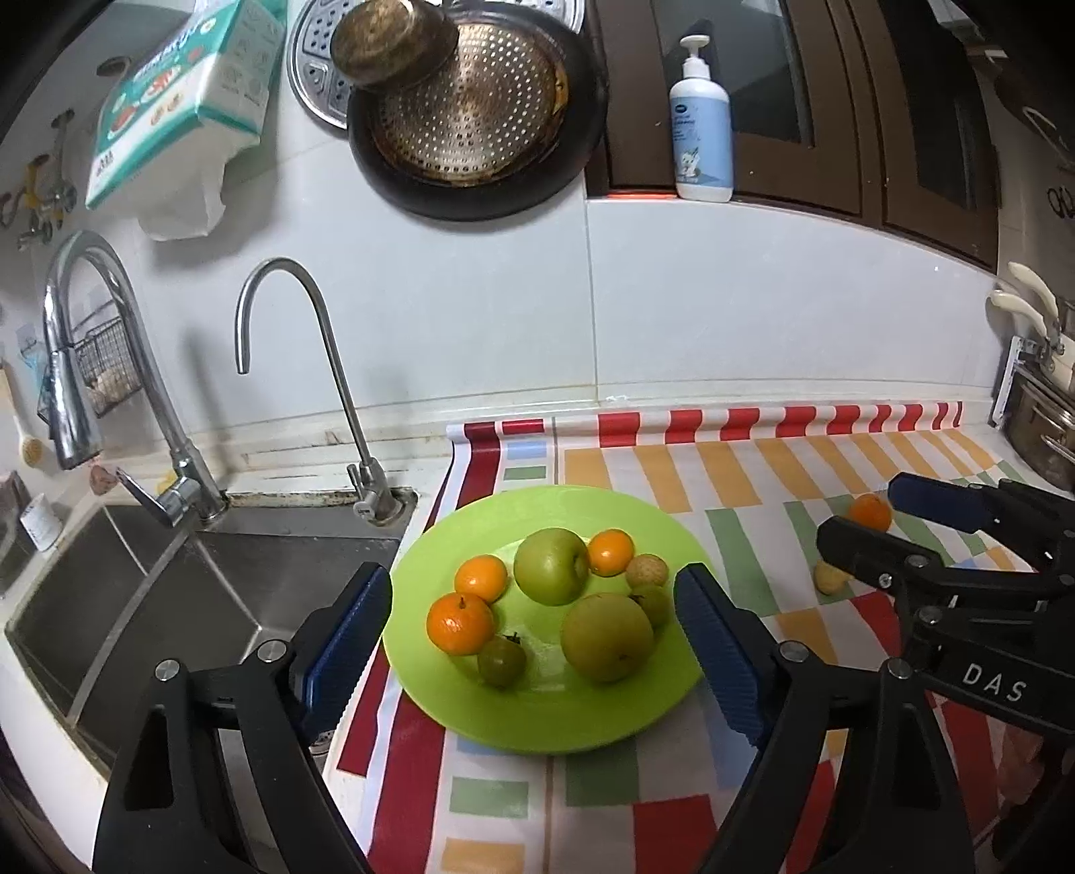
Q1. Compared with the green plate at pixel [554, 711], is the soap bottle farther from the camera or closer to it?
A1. farther

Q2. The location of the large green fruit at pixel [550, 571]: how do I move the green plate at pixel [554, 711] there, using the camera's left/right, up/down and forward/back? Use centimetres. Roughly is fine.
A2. left by 0 centimeters; up by 7 centimeters; forward by 5 centimeters

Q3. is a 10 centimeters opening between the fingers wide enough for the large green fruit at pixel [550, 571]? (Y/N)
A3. Y

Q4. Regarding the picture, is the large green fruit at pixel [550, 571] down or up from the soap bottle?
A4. down

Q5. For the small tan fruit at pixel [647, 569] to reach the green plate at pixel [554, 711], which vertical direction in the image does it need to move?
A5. down

